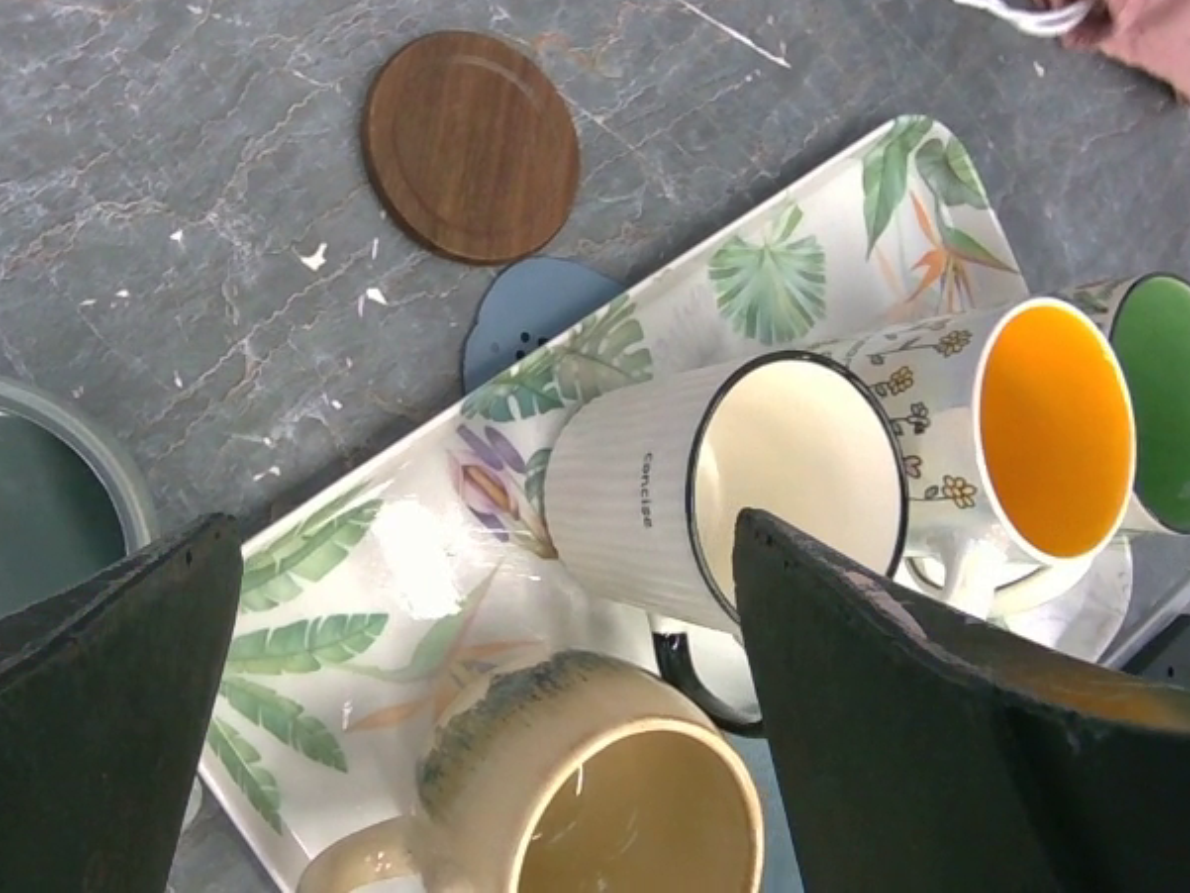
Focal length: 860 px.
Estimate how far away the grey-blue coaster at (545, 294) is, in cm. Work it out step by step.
Actual size ≈ 3.2 cm
Edge pixels: (501, 274), (545, 342)
Size in the image = sqrt((545 - 501)^2 + (342 - 274)^2) = 81 px
Depth = focal length * actual size / size in the image = 860 * 3.2 / 81 = 34.0 cm
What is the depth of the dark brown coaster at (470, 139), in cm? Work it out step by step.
Actual size ≈ 8.8 cm
Edge pixels: (387, 64), (555, 232)
Size in the image = sqrt((555 - 387)^2 + (232 - 64)^2) = 238 px
Depth = focal length * actual size / size in the image = 860 * 8.8 / 238 = 31.8 cm
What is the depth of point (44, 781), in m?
0.084
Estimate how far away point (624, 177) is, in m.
0.362
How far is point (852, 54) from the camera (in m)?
0.427
